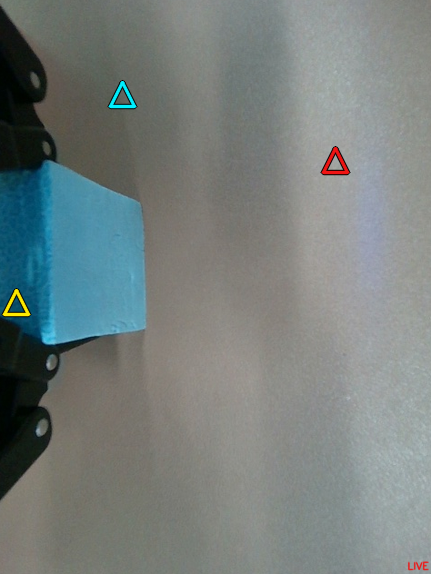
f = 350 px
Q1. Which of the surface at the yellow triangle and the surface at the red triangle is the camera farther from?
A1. surface at the red triangle

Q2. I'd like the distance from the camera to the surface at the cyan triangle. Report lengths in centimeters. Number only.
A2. 17.1

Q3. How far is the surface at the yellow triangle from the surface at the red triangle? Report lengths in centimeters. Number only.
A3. 12.4

